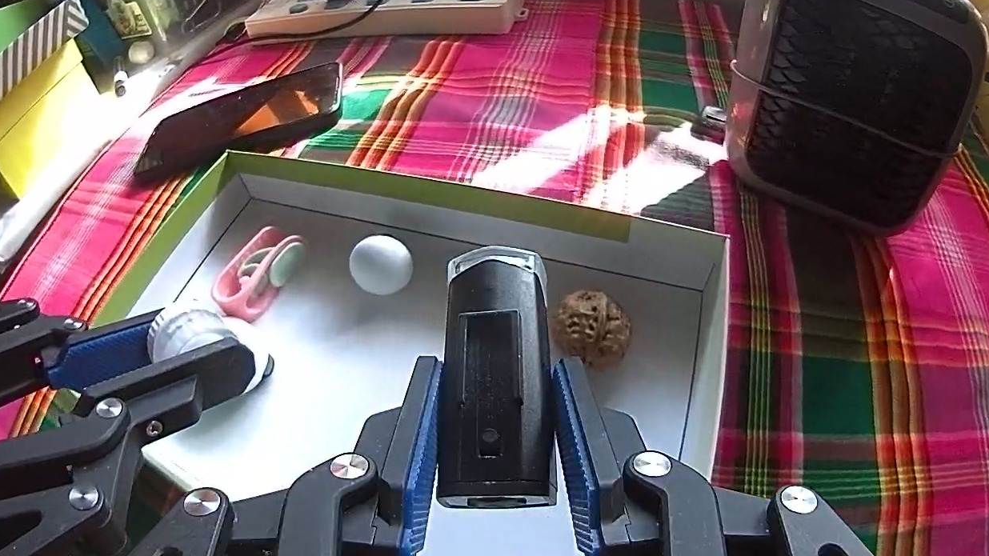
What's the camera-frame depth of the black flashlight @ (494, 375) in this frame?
~4.3 in

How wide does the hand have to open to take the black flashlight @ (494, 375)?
~1.0 in

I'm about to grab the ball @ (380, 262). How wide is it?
~1.0 in

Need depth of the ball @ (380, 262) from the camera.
~7.4 in

